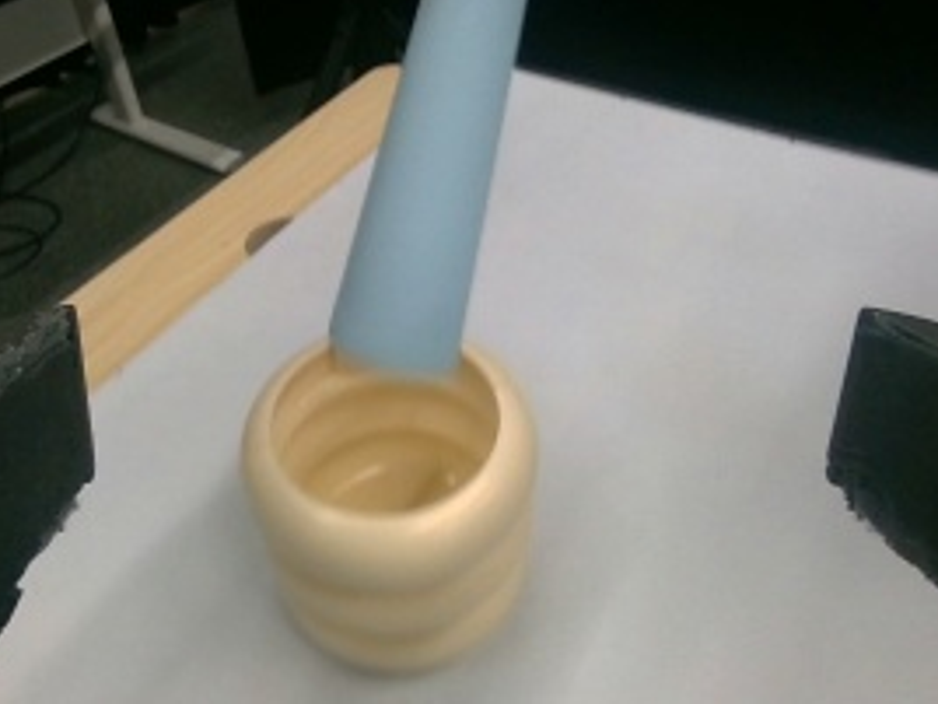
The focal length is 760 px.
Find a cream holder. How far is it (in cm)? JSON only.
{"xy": [390, 457], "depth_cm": 32.0}
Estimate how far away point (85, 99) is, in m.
2.038
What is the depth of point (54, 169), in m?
1.803
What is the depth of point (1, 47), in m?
1.603
